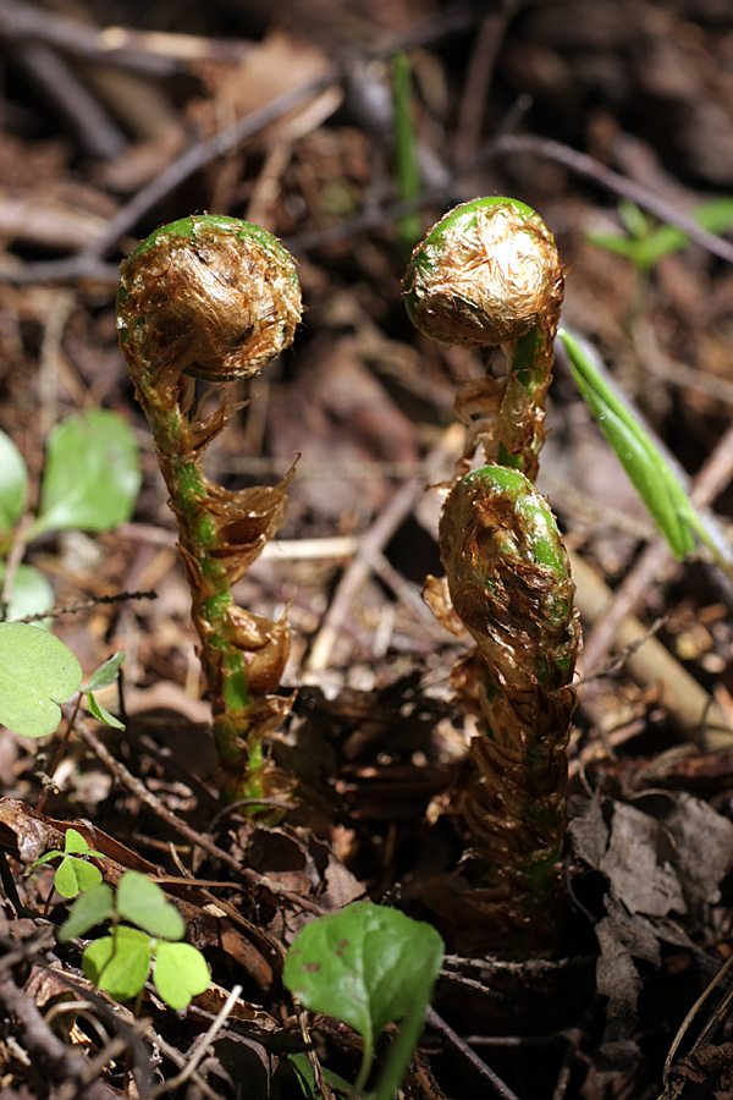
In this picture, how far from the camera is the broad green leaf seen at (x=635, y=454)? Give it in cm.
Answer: About 19.3 centimeters
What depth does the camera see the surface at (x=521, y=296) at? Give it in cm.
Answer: About 15.7 centimeters
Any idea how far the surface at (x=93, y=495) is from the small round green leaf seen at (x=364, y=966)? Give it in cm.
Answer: About 14.6 centimeters
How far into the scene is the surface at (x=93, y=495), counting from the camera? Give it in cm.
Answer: About 27.6 centimeters
